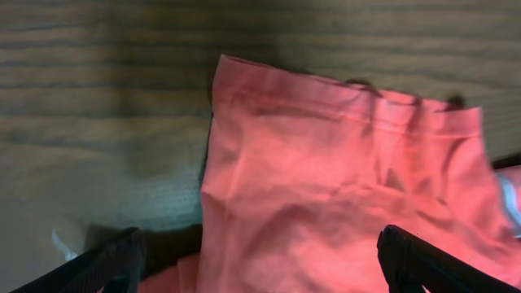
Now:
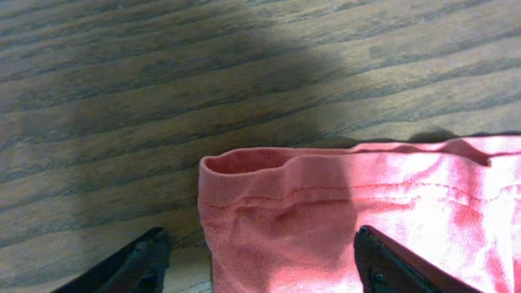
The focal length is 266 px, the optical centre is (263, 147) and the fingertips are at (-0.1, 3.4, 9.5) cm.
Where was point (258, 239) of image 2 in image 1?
[243, 117]
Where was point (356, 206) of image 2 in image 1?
[306, 113]
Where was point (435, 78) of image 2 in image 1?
[368, 49]
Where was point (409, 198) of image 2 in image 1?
[338, 116]
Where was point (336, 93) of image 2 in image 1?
[306, 42]
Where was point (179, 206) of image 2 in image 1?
[195, 88]
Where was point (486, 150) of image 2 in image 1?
[387, 98]
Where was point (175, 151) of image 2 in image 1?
[201, 53]
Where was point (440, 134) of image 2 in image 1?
[365, 83]
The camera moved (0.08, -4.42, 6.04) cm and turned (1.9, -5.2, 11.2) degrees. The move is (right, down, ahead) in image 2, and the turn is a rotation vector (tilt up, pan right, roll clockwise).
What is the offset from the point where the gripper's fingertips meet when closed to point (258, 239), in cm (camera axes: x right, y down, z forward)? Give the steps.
Same point in image 1: (243, 117)
Lens distortion: small
Corrected for the turn = (243, 117) rotated by (-1.9, 5.2, -11.2) degrees = (263, 128)
Disparity in y = 128 - 239 = -111 px
Pixels from centre = 128 - 147 = -19 px
Depth = (focal length × move down - pixels from centre × move ahead) / disparity = (266 × (-4.42) - (-19) × 6.04) / (-111) = (-1175.72 - (-114.76)) / (-111) = -1060.96 / (-111) = 9.6 cm
Right of the camera = (x - centre x) × depth / focal length = (258 - 263) × 9.6 / 266 = -0.2 cm
Down from the camera = (y - centre y) × depth / focal length = (239 - 147) × 9.6 / 266 = 3.3 cm
From the fingertips = (right, down, depth) - fingertips = (-0.2, 3.3, 9.6) - (-0.1, 3.4, 9.5) = (-0.1, -0.1, 0.1) cm
Would closing now pinch that exact spot? yes
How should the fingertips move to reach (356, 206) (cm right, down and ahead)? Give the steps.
Same point in image 1: (306, 113)
Lens distortion: small
Corrected for the turn = (306, 113) rotated by (-1.9, 5.2, -11.2) degrees = (324, 111)
Disparity in y = 111 - 206 = -95 px
Pixels from centre = 111 - 147 = -36 px
Depth = (focal length × move down - pixels from centre × move ahead) / disparity = (266 × (-4.42) - (-36) × 6.04) / (-95) = (-1175.72 - (-217.44)) / (-95) = -958.28 / (-95) = 10.1 cm
Right of the camera = (x - centre x) × depth / focal length = (356 - 263) × 10.1 / 266 = 3.5 cm
Down from the camera = (y - centre y) × depth / focal length = (206 - 147) × 10.1 / 266 = 2.2 cm
From the fingertips = (right, down, depth) - fingertips = (3.5, 2.2, 10.1) - (-0.1, 3.4, 9.5) = (3.6, -1.2, 0.6) cm
Would closing now pinch that exact spot? maybe
